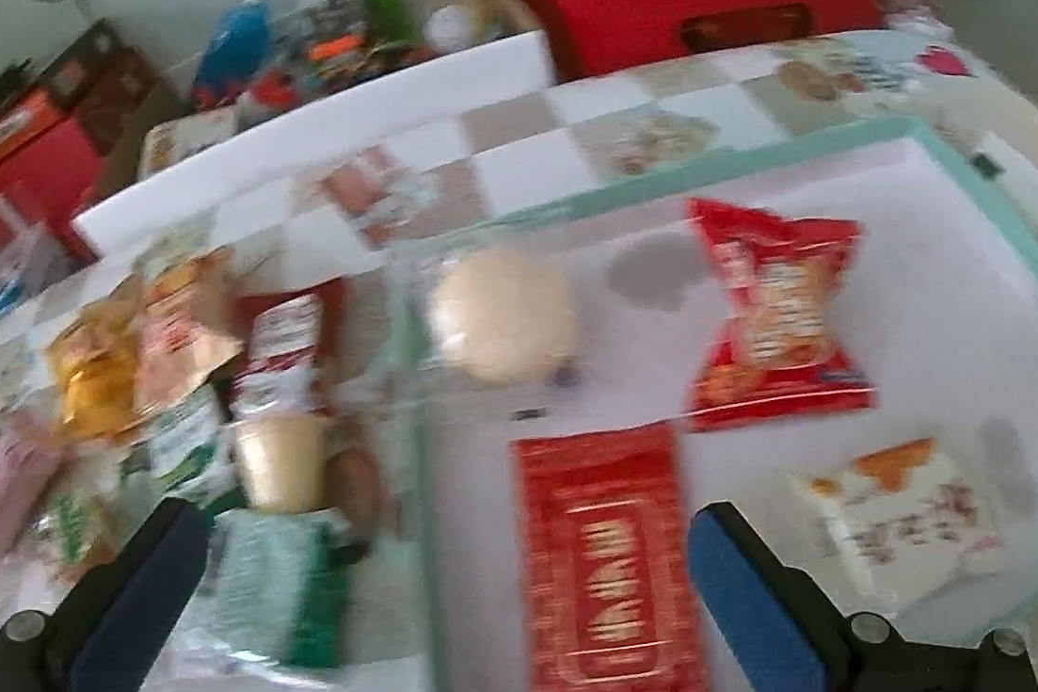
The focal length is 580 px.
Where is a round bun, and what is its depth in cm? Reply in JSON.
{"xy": [503, 315], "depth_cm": 21.1}
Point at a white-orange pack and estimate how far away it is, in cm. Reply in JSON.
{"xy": [903, 513], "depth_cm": 13.2}
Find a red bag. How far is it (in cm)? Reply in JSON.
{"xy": [776, 320], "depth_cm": 16.4}
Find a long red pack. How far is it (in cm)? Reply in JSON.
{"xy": [607, 593], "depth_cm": 16.4}
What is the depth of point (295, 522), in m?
0.201
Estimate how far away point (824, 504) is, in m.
0.148
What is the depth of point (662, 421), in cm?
20.4
